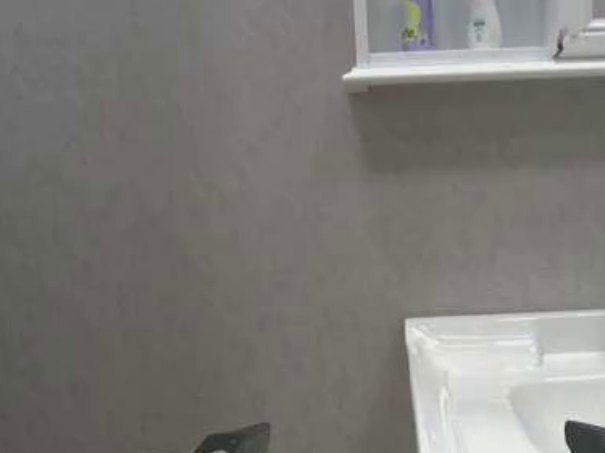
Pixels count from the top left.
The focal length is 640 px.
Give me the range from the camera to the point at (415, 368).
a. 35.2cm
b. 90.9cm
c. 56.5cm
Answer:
b.
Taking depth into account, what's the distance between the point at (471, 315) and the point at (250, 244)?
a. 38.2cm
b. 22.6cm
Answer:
a.
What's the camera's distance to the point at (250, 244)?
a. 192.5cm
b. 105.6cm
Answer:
b.
